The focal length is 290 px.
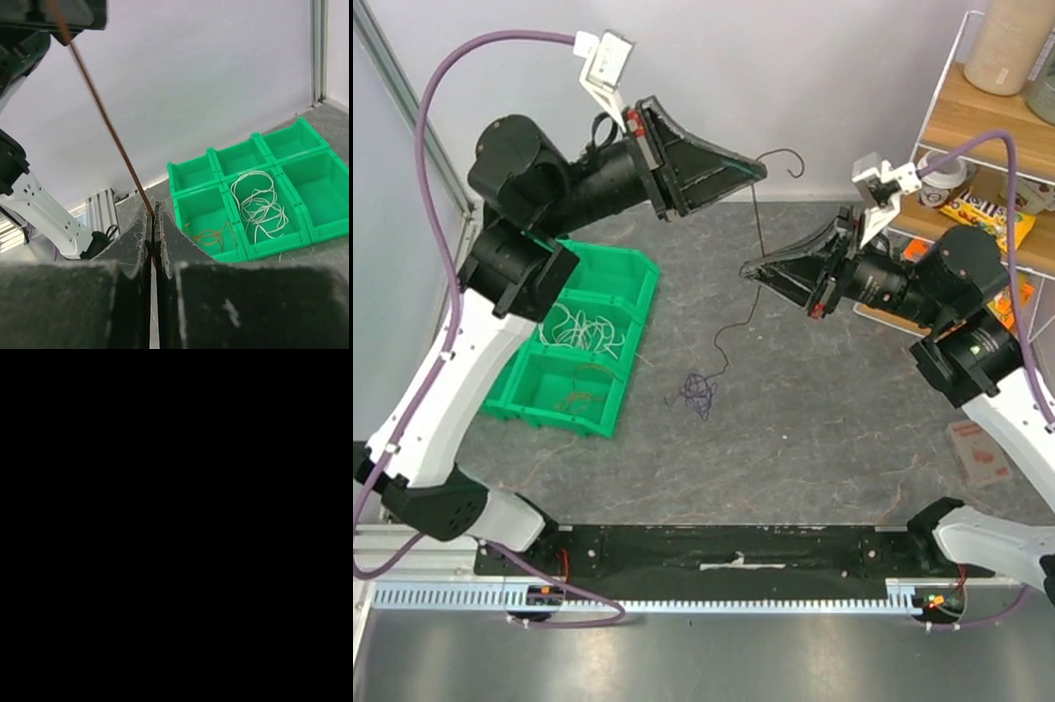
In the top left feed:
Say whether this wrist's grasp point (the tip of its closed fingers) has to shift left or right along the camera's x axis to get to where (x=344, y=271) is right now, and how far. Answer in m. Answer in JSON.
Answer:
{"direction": "right", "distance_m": 0.031}

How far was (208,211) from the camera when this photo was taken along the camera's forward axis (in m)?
0.70

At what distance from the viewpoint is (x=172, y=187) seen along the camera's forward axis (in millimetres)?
695

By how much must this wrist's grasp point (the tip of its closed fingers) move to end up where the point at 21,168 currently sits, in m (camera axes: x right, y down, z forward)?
(-0.239, -0.027, 0.300)

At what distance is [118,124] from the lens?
792mm

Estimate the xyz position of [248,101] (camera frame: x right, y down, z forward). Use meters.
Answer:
(0.222, -0.218, 0.872)

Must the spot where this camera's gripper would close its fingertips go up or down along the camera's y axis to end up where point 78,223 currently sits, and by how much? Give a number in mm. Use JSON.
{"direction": "down", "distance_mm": 79}

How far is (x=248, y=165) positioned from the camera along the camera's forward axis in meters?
0.78

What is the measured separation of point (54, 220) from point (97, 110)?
35.4 cm

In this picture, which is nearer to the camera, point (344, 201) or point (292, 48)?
point (344, 201)

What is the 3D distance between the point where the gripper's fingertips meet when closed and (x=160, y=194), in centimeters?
66.9

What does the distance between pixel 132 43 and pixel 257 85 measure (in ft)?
1.26

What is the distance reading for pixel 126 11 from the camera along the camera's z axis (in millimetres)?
637

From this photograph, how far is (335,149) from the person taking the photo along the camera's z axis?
72.5 centimetres

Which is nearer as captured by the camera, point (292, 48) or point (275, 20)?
point (275, 20)

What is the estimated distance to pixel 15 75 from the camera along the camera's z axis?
9.95 inches

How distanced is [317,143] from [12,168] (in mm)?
617

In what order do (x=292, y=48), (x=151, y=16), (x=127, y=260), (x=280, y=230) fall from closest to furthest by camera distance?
(x=127, y=260) → (x=280, y=230) → (x=151, y=16) → (x=292, y=48)

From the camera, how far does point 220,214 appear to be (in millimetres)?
691

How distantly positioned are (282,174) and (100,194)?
552mm

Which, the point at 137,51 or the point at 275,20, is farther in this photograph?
the point at 275,20

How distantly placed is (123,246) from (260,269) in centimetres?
6.2

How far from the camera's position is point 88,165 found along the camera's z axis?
0.84 meters

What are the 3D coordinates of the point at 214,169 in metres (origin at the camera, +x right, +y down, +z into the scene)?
(0.096, -0.011, 0.691)

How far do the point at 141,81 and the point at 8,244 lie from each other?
659mm

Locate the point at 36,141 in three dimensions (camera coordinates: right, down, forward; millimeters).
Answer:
(-376, -90, 752)

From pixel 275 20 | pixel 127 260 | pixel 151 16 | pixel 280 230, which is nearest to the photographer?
pixel 127 260
